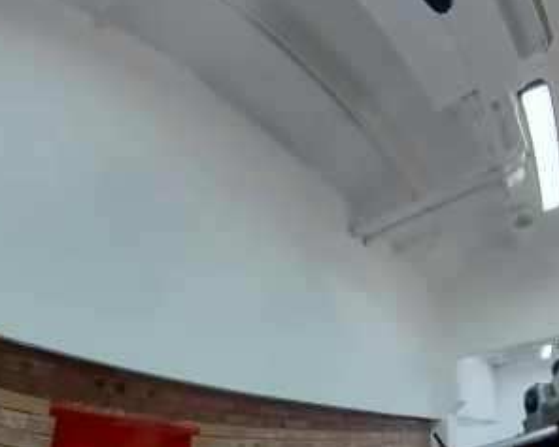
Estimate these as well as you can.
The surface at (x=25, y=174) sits 0.82 m from the camera.
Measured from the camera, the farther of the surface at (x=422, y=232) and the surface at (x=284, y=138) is the surface at (x=422, y=232).
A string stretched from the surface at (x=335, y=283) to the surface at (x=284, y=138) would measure 1.11 m.
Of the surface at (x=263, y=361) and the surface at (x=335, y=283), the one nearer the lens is the surface at (x=263, y=361).
